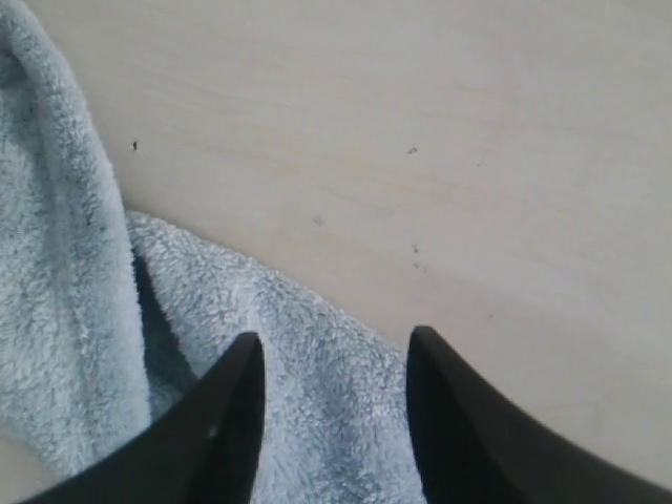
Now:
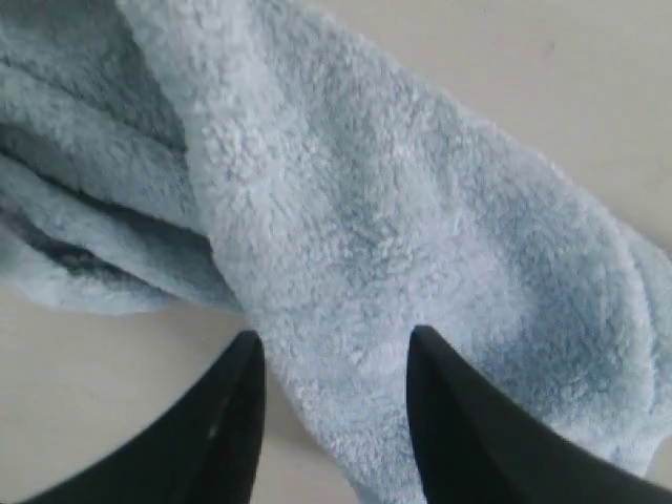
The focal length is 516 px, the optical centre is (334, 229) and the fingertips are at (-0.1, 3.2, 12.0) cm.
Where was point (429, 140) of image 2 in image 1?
[401, 400]
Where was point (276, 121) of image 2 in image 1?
[279, 390]
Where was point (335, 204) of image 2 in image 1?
[326, 461]
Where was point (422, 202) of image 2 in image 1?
[398, 457]
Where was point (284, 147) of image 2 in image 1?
[284, 412]
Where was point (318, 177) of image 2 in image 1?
[312, 437]
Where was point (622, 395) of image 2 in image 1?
out of view
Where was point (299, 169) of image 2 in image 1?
[297, 431]
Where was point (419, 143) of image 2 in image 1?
[393, 403]
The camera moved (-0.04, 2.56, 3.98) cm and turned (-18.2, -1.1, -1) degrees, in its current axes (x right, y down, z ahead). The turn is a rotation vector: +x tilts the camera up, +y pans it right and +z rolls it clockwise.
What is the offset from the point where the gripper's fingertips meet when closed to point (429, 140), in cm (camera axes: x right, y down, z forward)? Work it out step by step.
In image 1: (401, 400)
Lens distortion: small
Corrected for the turn = (401, 400) rotated by (18.2, 1.1, 1) degrees = (406, 232)
Disparity in y = 232 - 140 = 92 px
Pixels from centre = 232 - 229 = 3 px
Depth = (focal length * move down - pixels from centre * move ahead) / disparity = (516 * 2.56 - 3 * 3.98) / 92 = (1320.96 - 11.94) / 92 = 1309.02 / 92 = 14.2 cm
Right of the camera = (x - centre x) * depth / focal length = (429 - 334) * 14.2 / 516 = 2.6 cm
Down from the camera = (y - centre y) * depth / focal length = (140 - 229) * 14.2 / 516 = -2.4 cm
Offset = (right, down, depth) - fingertips = (2.6, -2.4, 14.2) - (-0.1, 3.2, 12.0) = (2.7, -5.6, 2.2) cm
Between the fingers? no
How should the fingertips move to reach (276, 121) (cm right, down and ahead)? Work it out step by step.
In image 1: (279, 390)
Lens distortion: small
Corrected for the turn = (279, 390) rotated by (18.2, 1.1, 1) degrees = (290, 220)
Disparity in y = 220 - 121 = 99 px
Pixels from centre = 220 - 229 = -9 px
Depth = (focal length * move down - pixels from centre * move ahead) / disparity = (516 * 2.56 - (-9) * 3.98) / 99 = (1320.96 - (-35.82)) / 99 = 1356.78 / 99 = 13.7 cm
Right of the camera = (x - centre x) * depth / focal length = (276 - 334) * 13.7 / 516 = -1.5 cm
Down from the camera = (y - centre y) * depth / focal length = (121 - 229) * 13.7 / 516 = -2.9 cm
Offset = (right, down, depth) - fingertips = (-1.5, -2.9, 13.7) - (-0.1, 3.2, 12.0) = (-1.4, -6.1, 1.7) cm
Between the fingers? no
